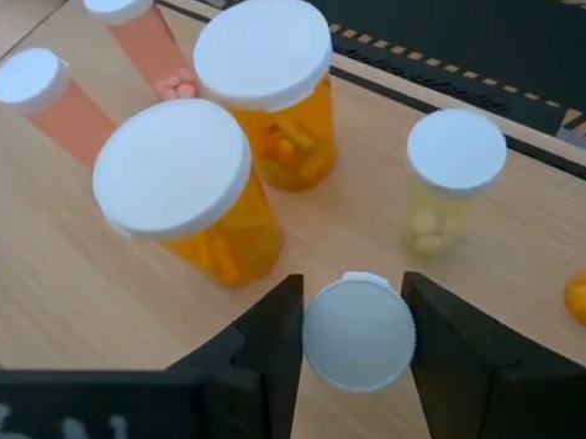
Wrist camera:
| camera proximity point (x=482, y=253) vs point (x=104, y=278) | point (x=482, y=253) |
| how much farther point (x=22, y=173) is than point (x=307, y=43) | 3.6 inches |
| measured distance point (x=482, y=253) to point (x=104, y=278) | 6.3 inches |
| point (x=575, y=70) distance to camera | 46.0 inches |
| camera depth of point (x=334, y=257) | 6.5 inches |
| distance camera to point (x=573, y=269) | 5.7 inches |
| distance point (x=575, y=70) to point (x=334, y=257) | 54.8 inches |
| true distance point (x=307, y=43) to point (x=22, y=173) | 6.9 inches |
